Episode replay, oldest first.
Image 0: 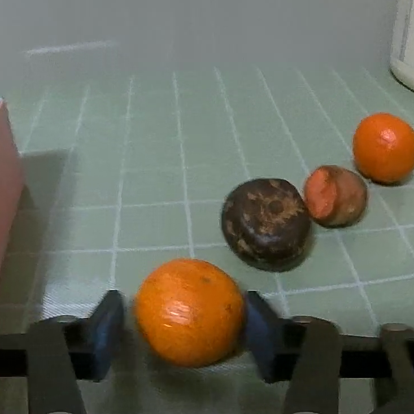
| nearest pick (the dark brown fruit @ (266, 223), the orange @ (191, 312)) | the orange |
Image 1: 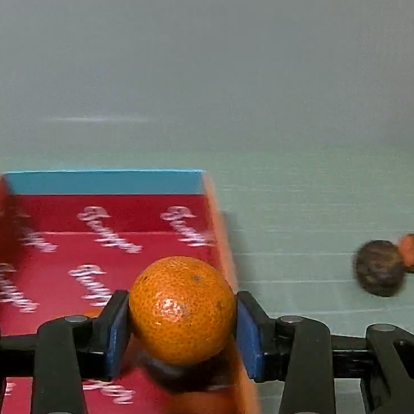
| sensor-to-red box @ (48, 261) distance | 30.8 cm |
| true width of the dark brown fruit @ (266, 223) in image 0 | 4.1 cm |
